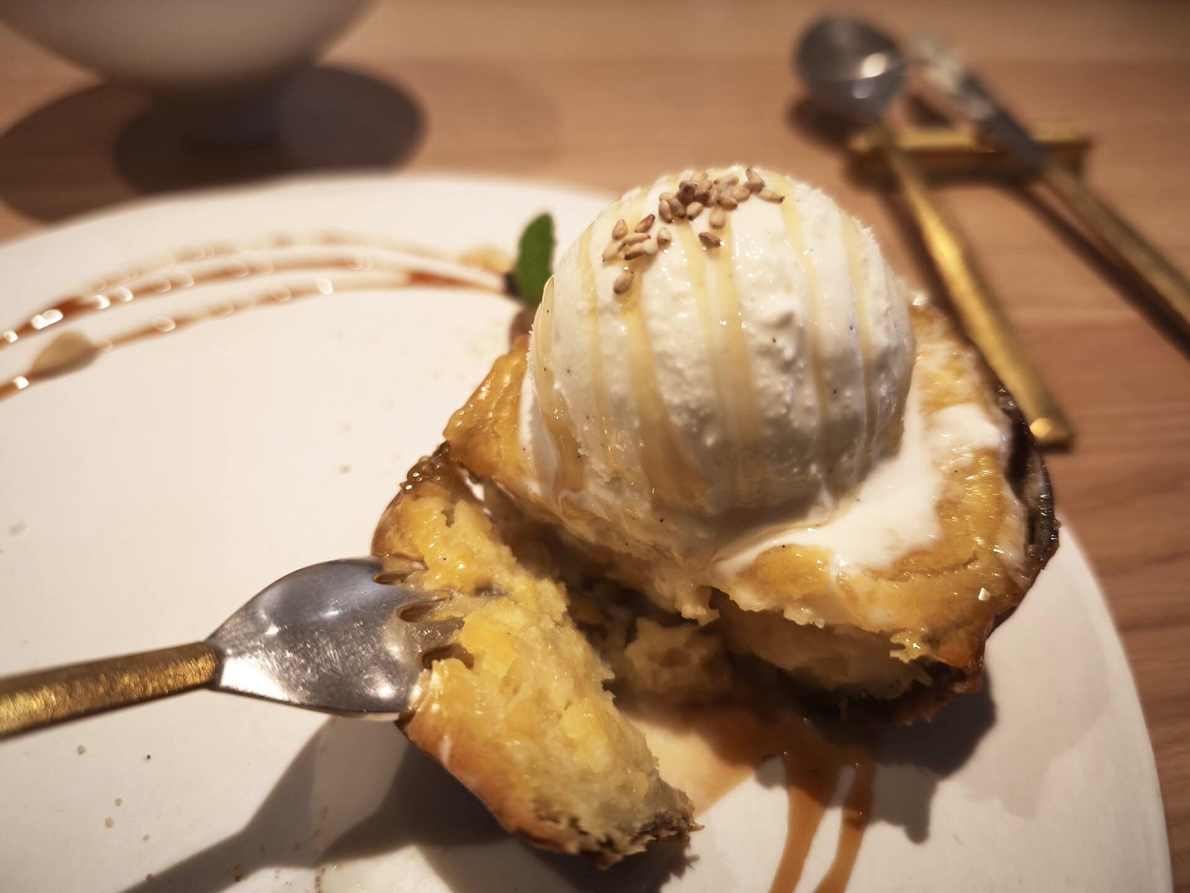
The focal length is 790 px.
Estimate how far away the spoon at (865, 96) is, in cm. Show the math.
Edge pixels: (802, 30), (1072, 441)
True span parallel to the image plane ≈ 14.5 cm
Apparent span = √((1072 − 802)² + (441 − 30)²) = 492 px
Depth = focal length × true span / apparent span = 790 × 14.5 / 492 = 23.3 cm
